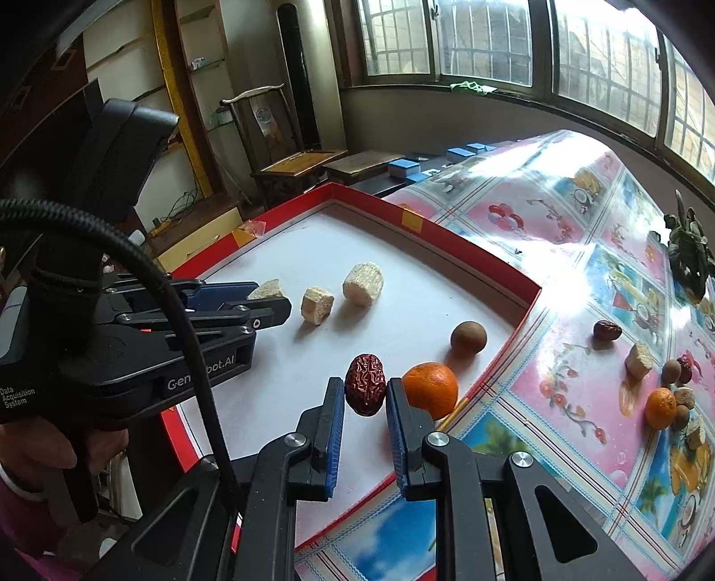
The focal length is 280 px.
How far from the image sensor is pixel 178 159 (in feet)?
4.38

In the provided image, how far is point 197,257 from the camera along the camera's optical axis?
0.795 ft

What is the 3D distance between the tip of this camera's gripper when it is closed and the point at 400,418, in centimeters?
4.2

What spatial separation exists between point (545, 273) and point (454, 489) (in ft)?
0.83

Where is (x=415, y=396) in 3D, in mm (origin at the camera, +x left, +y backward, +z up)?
(-29, -139, -41)

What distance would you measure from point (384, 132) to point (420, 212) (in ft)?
5.27

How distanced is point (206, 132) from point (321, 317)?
1.87 metres

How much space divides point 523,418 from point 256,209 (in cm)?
186.3

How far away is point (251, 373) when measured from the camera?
7.23 inches

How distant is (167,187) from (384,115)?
5.079 ft

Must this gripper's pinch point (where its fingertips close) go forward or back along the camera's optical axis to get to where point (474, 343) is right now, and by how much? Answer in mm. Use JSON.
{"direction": "forward", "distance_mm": 38}

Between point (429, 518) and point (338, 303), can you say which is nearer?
point (429, 518)

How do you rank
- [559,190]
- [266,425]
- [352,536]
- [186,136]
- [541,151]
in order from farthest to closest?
[186,136], [541,151], [559,190], [266,425], [352,536]

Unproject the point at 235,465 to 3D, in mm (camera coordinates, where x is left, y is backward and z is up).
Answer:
(36, -66, -43)

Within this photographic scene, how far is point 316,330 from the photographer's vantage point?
202mm

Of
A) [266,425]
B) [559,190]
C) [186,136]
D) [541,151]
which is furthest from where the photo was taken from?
[186,136]

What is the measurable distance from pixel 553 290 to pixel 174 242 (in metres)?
1.77

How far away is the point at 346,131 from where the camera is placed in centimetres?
168.1

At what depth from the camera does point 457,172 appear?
0.32 m

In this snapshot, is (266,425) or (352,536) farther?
(266,425)

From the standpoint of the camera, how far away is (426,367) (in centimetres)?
14.7

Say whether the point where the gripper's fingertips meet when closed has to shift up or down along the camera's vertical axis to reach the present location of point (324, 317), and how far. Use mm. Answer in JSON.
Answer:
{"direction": "up", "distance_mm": 37}

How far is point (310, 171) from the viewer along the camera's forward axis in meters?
1.25

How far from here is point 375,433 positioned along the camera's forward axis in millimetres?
153

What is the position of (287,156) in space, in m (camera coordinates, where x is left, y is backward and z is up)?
(0.460, -1.493, 1.024)

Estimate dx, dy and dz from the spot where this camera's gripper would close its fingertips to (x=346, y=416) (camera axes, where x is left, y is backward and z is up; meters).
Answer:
(0.009, -0.032, -0.024)
